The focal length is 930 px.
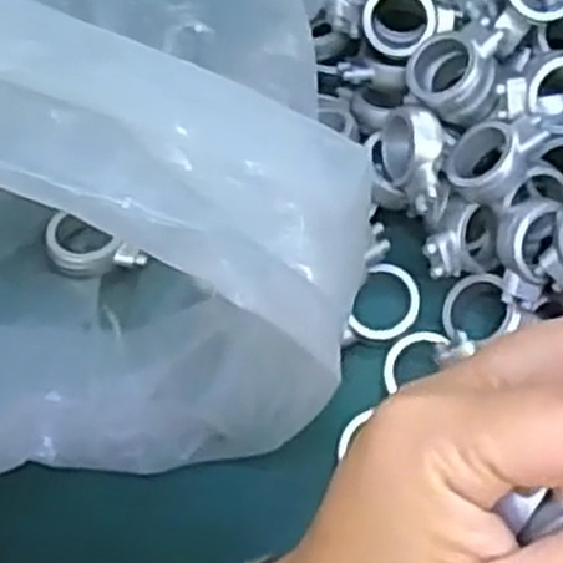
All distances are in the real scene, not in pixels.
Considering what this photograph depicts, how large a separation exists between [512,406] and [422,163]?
106mm

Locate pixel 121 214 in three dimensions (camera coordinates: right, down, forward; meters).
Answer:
(-0.031, -0.014, 0.189)

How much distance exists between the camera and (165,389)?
297 mm

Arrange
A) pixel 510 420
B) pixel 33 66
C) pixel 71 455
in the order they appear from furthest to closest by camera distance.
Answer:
pixel 71 455, pixel 510 420, pixel 33 66

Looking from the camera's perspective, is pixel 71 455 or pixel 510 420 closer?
pixel 510 420

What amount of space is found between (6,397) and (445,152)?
0.484 ft

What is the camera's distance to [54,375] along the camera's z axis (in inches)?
11.66

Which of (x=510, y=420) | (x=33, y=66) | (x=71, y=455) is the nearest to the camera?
(x=33, y=66)

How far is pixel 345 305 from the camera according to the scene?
0.779 feet

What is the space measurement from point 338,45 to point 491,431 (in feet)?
0.581

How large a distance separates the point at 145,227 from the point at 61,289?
0.131m

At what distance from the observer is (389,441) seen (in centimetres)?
20.5

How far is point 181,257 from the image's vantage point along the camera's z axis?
200mm

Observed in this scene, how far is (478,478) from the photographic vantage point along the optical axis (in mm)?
197

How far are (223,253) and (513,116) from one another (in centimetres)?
12.2

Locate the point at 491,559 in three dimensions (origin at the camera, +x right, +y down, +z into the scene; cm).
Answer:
(4.5, 5.8, 20.2)

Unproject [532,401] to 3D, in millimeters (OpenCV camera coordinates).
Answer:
(53, 25, 197)

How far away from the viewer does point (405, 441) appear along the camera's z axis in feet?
0.666

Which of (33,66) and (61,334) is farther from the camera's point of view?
(61,334)

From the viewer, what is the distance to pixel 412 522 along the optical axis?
0.198 metres

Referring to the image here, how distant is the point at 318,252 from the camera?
218 millimetres

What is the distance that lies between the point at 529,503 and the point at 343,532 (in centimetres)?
4.3
